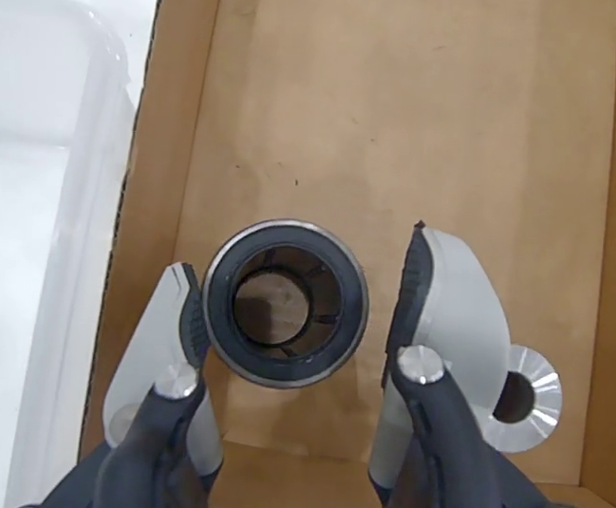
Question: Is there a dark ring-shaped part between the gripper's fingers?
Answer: Yes, a dark ring-shaped part sits between the fingers.

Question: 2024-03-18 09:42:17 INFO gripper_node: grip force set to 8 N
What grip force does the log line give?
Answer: 8 N

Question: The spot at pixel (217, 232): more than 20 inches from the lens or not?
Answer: nope

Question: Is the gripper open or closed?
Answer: It is open.

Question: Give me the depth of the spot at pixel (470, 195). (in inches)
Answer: 8.4

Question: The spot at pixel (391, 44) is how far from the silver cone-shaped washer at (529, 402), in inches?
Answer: 6.8

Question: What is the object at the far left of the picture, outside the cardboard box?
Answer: It is a clear or whitish plastic container.

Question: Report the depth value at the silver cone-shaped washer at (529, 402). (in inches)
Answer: 6.1

